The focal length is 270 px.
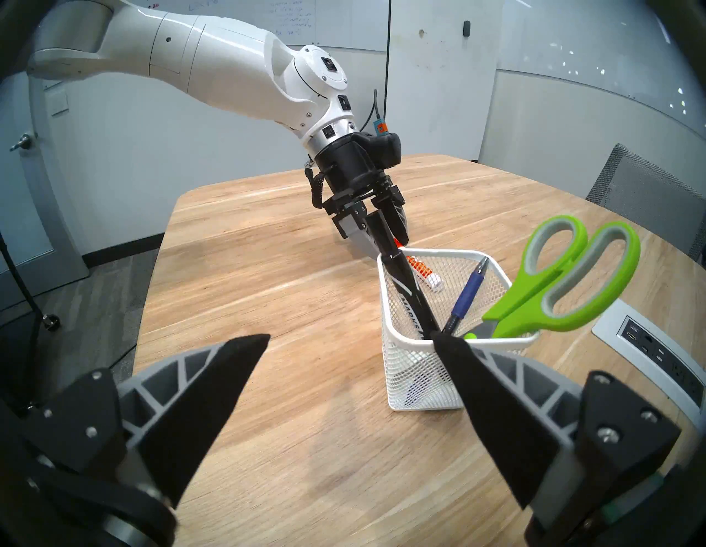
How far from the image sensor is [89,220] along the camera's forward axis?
4.863 feet

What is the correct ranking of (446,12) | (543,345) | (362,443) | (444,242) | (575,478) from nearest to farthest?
(575,478) < (362,443) < (543,345) < (444,242) < (446,12)

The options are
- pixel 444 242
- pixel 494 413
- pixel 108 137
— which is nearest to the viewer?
pixel 494 413

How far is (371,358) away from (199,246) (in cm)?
34.0

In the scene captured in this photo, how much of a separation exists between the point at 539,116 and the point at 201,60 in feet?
9.036

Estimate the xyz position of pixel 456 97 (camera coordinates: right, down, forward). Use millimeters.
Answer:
(916, -1427, 2114)

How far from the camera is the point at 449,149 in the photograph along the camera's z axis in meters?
2.383

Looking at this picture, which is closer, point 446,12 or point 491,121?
point 446,12

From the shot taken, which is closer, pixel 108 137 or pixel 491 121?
pixel 108 137

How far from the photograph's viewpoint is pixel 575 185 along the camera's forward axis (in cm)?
195.0

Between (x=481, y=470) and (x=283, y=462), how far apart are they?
5.91 inches

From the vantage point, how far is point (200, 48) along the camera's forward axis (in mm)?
228

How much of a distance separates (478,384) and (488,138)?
307.9cm

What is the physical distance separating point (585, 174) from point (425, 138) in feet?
4.451

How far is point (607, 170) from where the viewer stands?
29.95 inches

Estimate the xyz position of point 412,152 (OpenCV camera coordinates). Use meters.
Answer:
(0.533, -0.958, 2.204)

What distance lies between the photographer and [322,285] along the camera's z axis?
351mm

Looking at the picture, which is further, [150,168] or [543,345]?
[150,168]

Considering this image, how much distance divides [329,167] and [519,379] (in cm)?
31.9

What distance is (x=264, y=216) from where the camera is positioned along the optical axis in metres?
0.520

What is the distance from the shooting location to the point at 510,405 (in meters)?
0.064

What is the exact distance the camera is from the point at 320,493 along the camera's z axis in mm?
166

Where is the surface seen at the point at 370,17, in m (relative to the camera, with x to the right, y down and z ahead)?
(0.158, -1.791, 1.671)
